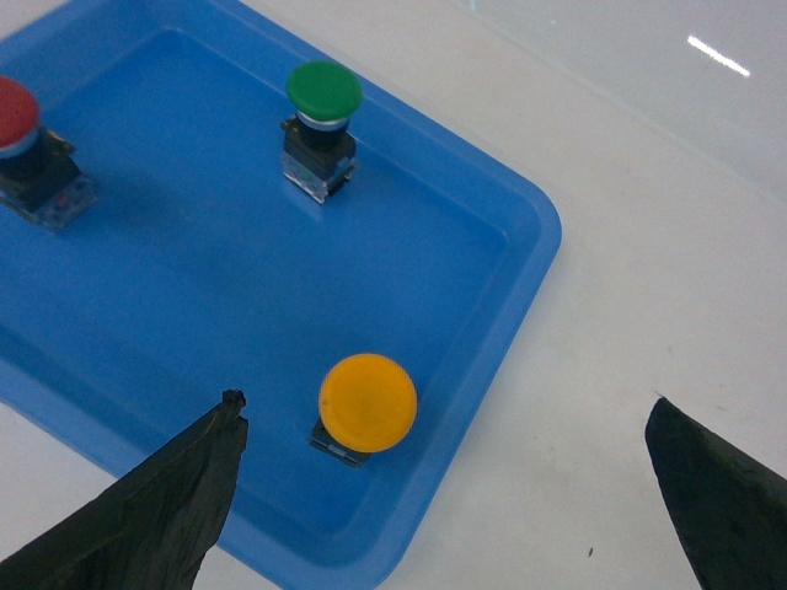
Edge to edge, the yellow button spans 3.7 centimeters.
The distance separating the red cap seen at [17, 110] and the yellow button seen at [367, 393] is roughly 18.7 centimeters.
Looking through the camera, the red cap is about 20.3 centimeters away.
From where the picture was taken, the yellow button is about 18.7 centimeters away.
